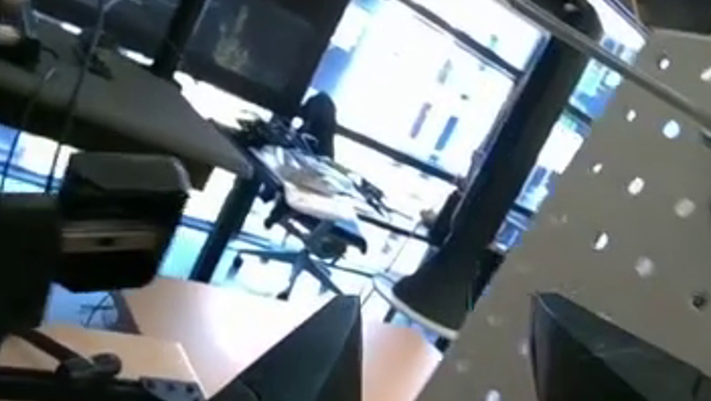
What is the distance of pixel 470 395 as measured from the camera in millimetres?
278

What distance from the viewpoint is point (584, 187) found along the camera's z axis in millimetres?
266

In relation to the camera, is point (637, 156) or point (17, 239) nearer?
point (17, 239)

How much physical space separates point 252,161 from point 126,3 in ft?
4.425

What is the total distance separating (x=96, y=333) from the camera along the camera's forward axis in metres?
0.698

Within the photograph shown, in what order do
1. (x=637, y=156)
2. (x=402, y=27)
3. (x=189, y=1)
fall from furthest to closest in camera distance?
(x=402, y=27) → (x=189, y=1) → (x=637, y=156)

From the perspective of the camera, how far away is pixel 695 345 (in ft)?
0.664

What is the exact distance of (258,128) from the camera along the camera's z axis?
8.891 ft

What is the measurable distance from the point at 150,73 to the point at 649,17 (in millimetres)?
3477

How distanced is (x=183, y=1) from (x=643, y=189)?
1.207 meters

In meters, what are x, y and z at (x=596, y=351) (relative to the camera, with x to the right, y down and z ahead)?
(0.030, 0.019, 0.079)

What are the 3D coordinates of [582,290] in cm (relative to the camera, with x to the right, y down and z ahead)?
(8.8, 3.5, 24.8)

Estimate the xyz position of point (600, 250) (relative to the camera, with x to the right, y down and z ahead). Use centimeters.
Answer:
(9.5, 1.9, 24.7)

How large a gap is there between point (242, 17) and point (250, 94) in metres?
0.397

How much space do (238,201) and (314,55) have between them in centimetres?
127.8

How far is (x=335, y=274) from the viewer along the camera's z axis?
11.411ft

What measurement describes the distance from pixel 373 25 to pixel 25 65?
119.48 inches

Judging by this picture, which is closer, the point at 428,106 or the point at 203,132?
the point at 203,132

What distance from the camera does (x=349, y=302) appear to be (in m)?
0.100

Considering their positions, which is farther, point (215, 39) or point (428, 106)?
point (428, 106)

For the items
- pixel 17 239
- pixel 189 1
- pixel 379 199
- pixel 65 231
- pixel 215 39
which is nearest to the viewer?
pixel 17 239

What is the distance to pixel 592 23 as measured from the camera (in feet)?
5.890

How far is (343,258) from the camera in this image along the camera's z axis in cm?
338.1
